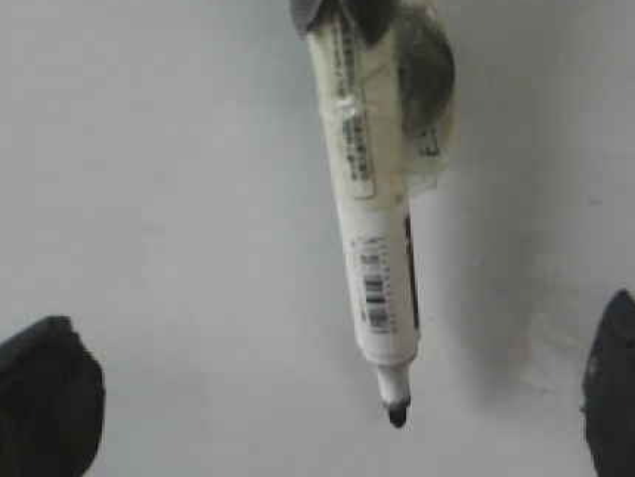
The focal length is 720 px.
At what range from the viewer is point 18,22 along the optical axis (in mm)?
171

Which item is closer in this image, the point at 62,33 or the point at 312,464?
the point at 62,33

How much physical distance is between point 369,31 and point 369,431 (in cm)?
11.9

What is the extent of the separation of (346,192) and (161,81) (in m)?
0.056

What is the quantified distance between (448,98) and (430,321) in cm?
6.1

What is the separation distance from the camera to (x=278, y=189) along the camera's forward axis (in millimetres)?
178

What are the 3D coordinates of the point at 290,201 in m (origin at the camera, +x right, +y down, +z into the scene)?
(-0.007, -0.009, 0.179)

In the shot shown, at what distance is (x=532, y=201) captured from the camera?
169 mm

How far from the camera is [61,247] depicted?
0.641 ft

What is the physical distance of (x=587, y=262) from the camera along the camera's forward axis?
0.568ft

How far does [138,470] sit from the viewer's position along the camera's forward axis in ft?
0.737

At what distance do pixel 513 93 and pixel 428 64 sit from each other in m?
0.024

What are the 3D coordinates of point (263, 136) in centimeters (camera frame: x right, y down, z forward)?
(-1.3, -2.4, 17.3)

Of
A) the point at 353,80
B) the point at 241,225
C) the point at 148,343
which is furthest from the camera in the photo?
the point at 148,343

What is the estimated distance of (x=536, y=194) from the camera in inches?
6.62

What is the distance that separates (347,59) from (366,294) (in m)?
0.052

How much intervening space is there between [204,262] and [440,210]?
0.063 m

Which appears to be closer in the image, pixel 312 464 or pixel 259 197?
pixel 259 197

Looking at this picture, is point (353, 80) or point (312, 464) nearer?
point (353, 80)

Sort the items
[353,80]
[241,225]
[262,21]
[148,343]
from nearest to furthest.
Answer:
[353,80] < [262,21] < [241,225] < [148,343]

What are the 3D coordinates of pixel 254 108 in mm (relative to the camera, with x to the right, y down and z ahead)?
(-15, -31, 170)

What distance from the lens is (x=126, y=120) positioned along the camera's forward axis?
0.580 ft

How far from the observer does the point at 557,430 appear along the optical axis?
19.3 cm
